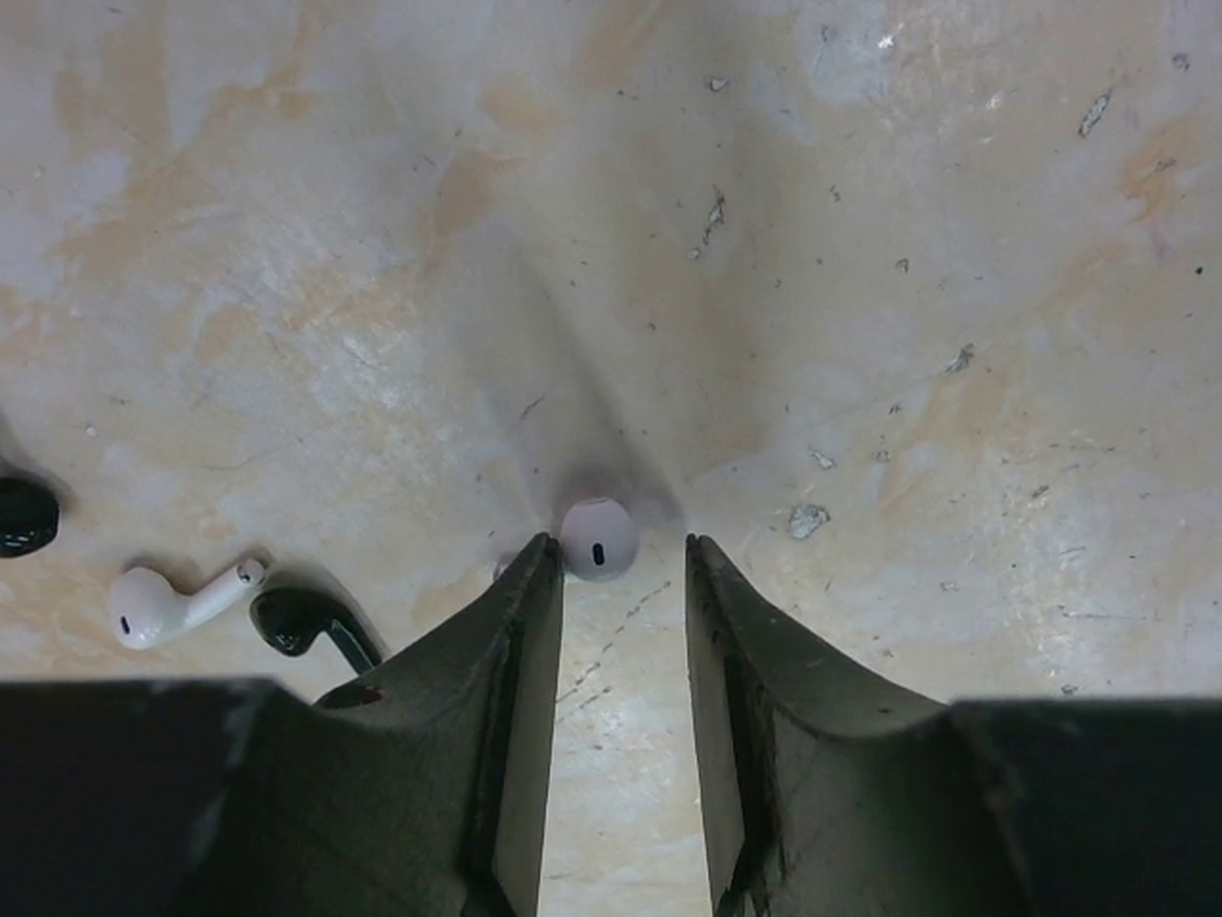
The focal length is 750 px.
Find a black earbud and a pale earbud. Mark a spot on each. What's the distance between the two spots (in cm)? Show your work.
Black earbud: at (306, 621), depth ≈ 15.8 cm
Pale earbud: at (598, 537), depth ≈ 14.4 cm
Difference across the image ≈ 6.6 cm
Depth difference = 15.8 − 14.4 = 1.4 cm
Total distance = √(difference across the image² + depth difference²) = √(6.6² + 1.4²) = 6.7 cm
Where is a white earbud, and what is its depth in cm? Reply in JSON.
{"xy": [182, 598], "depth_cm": 15.8}
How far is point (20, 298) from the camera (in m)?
0.127
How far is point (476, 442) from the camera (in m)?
0.143
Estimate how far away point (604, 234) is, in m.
0.123
